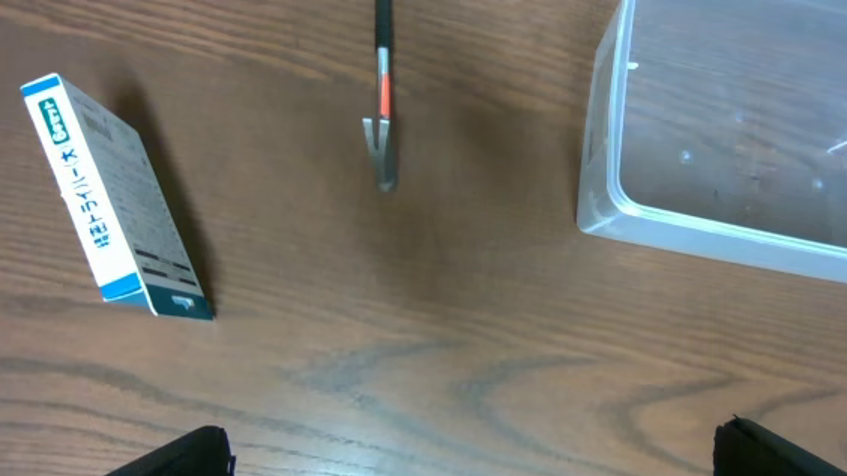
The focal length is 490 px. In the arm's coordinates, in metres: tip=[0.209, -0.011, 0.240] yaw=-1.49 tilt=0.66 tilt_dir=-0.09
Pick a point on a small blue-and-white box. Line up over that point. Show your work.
Small blue-and-white box: at (114, 195)
Where the gripper would land: (423, 386)
Gap right in the picture ≈ -0.178 m
Gap up in the picture ≈ 0.105 m
Picture right, in the arm's axes = (cos(yaw), sin(yaw)) = (cos(-1.49), sin(-1.49)) = (0.081, -0.997)
Picture up, in the arm's axes = (-sin(yaw), cos(yaw)) = (0.997, 0.081)
Move = gap right × picture right + gap up × picture up = -0.178 × (0.081, -0.997) + 0.105 × (0.997, 0.081) = (0.090, 0.186) m
New position = tip + move = (0.209, -0.011) + (0.090, 0.186) = (0.299, 0.175) m
Distance to move = √(0.090² + 0.186²) = 0.207 m
Lined up to begin with (within 0.02 m)? 0.207 ≥ 0.02, so no
